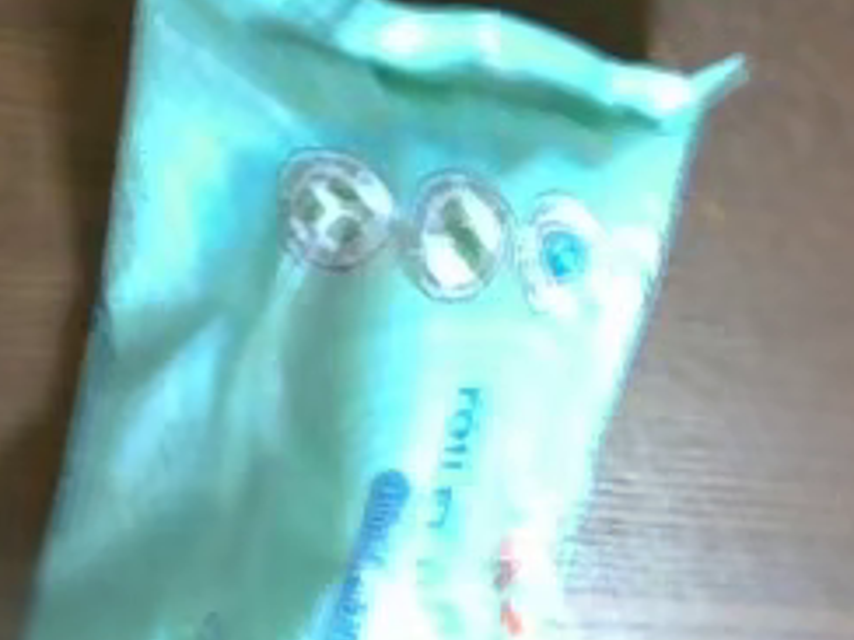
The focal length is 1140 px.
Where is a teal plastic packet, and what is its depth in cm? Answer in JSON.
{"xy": [397, 190], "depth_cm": 12.8}
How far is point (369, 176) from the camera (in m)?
0.13
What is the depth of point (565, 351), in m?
0.13
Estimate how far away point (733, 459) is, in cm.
18.9
